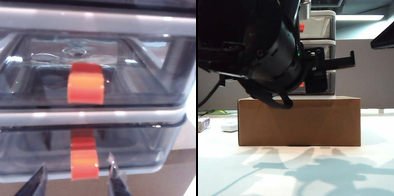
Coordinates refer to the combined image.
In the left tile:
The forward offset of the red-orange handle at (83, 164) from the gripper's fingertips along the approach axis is 15 millimetres.
